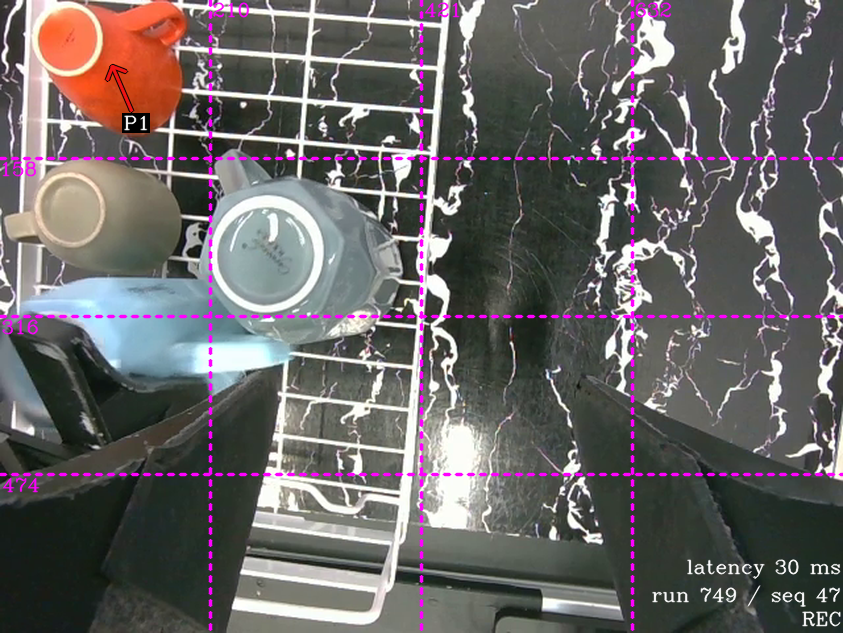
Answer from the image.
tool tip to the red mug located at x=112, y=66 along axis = 19.9 cm.
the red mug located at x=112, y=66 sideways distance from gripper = 16.5 cm left.
